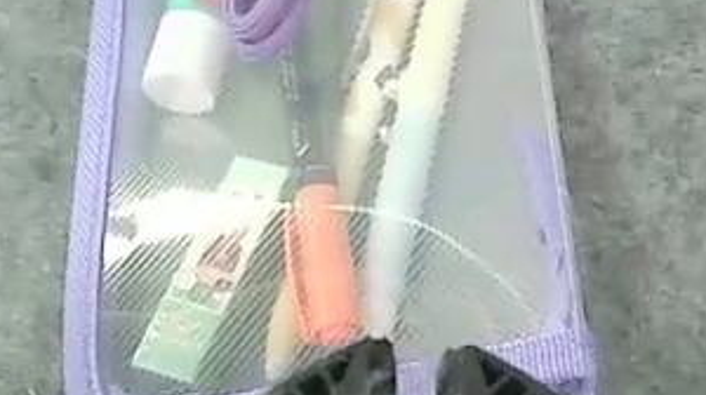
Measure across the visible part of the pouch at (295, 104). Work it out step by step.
Real size: about 13.1 cm
Endpoints: (81, 128), (549, 76)
Size in pixels = sqrt((549 - 81)^2 + (128 - 76)^2) = 471 px
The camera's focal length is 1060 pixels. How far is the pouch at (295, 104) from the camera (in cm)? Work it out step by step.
Depth = focal length * real size / size in pixels = 1060 * 13.1 / 471 = 29.5 cm
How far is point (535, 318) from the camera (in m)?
0.261
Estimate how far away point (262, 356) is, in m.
0.258
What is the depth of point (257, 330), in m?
0.262
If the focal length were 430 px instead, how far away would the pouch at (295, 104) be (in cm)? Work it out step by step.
Depth = focal length * real size / size in pixels = 430 * 13.1 / 471 = 12.0 cm
